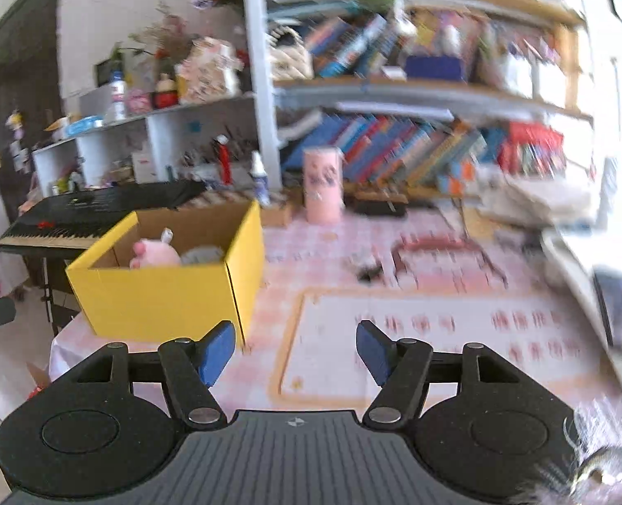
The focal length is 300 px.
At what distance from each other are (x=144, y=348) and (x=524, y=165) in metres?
0.948

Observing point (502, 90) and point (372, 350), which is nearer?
point (372, 350)

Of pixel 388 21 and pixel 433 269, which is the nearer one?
pixel 433 269

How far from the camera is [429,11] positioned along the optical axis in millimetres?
555

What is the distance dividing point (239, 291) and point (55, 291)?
86.13 inches

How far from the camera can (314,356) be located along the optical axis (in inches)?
13.21

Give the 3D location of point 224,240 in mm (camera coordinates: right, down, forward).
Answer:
(-145, -19, 503)

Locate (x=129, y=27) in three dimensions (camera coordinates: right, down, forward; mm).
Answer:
(-715, -916, 820)

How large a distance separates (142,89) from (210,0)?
368 mm

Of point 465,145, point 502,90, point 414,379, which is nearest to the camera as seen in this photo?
point 414,379

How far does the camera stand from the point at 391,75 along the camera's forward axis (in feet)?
2.030

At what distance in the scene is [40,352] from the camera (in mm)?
1134

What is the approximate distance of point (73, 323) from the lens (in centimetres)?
37.5

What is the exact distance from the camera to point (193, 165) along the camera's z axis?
93.1 cm

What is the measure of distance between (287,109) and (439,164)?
0.501 metres

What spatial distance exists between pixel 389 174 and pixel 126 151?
106.7 cm

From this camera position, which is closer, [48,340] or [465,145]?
[465,145]

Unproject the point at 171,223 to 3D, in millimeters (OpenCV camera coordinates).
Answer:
(-241, -51, 492)

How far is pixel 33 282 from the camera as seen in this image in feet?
5.643

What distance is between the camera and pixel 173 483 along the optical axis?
3.5 centimetres

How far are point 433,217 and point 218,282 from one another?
54.7 cm

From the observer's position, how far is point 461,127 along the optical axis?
69.1 centimetres

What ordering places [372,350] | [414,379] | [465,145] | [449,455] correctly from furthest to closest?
[465,145] > [372,350] > [414,379] > [449,455]
